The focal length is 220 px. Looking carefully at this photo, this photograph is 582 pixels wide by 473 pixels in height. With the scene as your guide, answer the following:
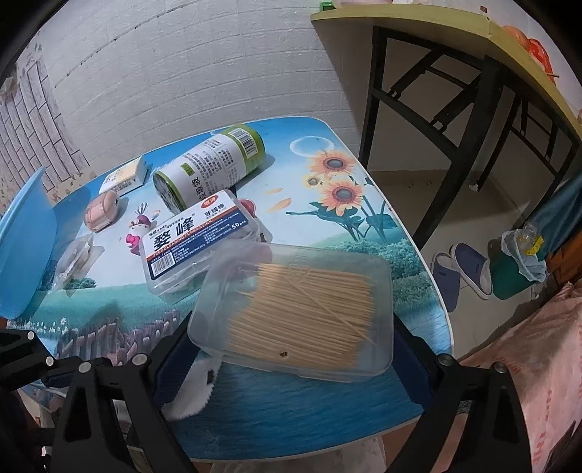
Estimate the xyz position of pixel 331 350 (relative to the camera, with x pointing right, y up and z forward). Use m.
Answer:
(0.017, -0.043, 0.088)

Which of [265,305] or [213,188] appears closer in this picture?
[265,305]

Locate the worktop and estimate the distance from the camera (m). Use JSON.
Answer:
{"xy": [320, 204], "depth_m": 0.174}

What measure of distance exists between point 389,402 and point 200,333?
10.2 cm

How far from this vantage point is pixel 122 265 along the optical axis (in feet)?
0.492

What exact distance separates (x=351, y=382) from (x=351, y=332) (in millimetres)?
34

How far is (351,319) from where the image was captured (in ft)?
0.311

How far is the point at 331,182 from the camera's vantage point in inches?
7.42

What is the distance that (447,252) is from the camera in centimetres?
75.5

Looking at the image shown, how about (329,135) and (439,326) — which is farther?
(329,135)

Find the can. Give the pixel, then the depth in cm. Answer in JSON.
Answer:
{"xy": [211, 167], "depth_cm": 15.4}

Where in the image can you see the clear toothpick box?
(295,309)

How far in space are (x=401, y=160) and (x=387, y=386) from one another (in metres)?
1.025

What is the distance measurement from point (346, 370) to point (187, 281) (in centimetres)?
10.1

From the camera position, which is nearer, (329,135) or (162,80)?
(329,135)

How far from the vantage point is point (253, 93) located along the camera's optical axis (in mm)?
566

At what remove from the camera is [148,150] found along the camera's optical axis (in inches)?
24.69

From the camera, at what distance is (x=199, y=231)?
0.131m

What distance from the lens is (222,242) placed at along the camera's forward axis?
0.126 metres

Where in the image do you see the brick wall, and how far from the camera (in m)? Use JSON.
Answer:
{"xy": [182, 73], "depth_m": 0.446}

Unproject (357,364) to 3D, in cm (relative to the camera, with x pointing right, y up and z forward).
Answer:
(2.8, -4.8, 8.2)
